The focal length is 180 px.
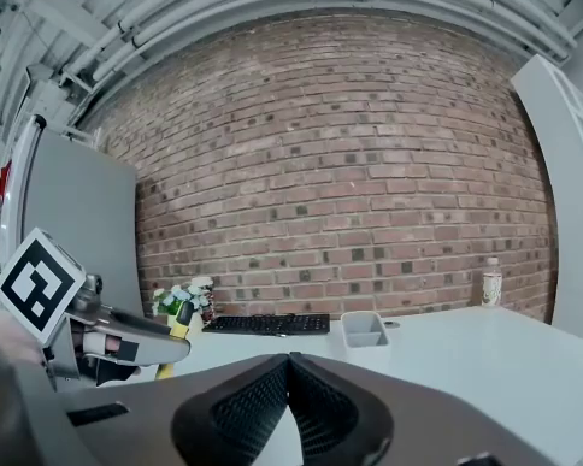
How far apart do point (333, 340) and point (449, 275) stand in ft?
1.665

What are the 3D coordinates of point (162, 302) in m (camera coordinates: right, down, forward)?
(-0.430, 0.216, 0.493)

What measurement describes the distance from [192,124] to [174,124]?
133 millimetres

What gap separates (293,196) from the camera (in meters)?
0.660

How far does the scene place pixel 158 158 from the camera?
79.7 cm

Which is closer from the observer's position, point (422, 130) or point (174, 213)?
point (422, 130)

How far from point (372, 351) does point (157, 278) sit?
3.031ft

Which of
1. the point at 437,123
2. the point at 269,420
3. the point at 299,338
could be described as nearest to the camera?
the point at 269,420

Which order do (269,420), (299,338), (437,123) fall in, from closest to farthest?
(269,420) → (299,338) → (437,123)

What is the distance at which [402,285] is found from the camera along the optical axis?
0.564 m

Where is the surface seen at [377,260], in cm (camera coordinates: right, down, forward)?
(29.9, 9.0, 58.9)

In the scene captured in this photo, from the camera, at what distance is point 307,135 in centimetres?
67.4

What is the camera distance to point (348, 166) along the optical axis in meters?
0.637

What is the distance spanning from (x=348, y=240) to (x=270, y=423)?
23.33 inches

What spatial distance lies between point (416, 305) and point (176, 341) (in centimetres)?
71.4

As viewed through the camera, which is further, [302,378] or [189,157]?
[189,157]

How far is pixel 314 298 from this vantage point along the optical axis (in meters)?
0.612

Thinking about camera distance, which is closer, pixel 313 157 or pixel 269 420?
pixel 269 420

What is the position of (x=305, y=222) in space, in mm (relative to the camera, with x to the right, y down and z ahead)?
(49, -39, 644)

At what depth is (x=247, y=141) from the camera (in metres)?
0.713

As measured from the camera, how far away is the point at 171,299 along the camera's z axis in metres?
0.497

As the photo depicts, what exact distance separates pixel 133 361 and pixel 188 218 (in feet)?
2.328

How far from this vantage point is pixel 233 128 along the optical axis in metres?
0.732
